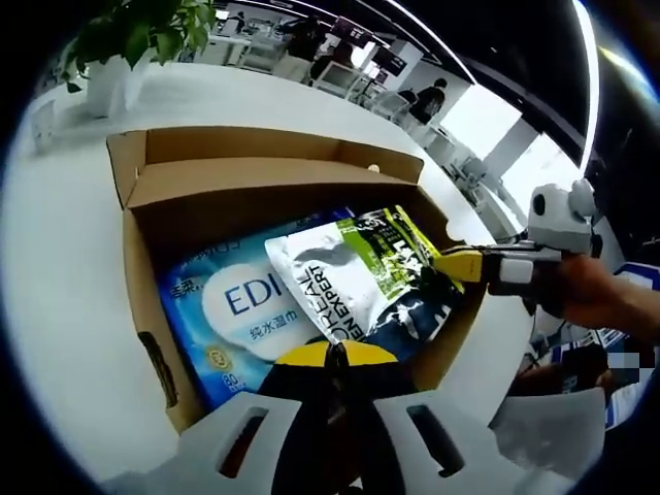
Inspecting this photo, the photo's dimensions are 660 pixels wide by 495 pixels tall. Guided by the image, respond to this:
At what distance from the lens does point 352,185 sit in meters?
0.179

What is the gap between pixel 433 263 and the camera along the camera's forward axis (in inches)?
7.52

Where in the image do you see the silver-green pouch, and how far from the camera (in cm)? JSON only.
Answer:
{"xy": [352, 283], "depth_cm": 14.1}

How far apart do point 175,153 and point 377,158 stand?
271 millimetres

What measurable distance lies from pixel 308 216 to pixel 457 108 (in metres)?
6.194

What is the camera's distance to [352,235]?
0.168 metres

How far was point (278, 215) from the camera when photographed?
155 mm

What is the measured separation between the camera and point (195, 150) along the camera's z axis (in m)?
0.192

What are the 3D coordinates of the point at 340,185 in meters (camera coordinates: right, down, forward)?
(0.002, -0.049, 0.170)

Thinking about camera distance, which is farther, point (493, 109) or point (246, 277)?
point (493, 109)

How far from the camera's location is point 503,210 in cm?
174.9

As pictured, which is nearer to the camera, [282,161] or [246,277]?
[246,277]

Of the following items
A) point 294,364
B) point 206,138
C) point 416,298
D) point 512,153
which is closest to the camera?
point 294,364

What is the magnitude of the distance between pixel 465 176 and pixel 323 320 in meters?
4.691

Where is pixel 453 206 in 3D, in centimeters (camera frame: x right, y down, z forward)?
(36.2, -12.3, 61.0)

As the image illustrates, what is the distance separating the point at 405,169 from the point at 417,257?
0.144 metres

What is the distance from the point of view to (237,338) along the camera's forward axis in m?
0.114

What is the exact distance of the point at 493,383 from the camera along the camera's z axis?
9.36 inches
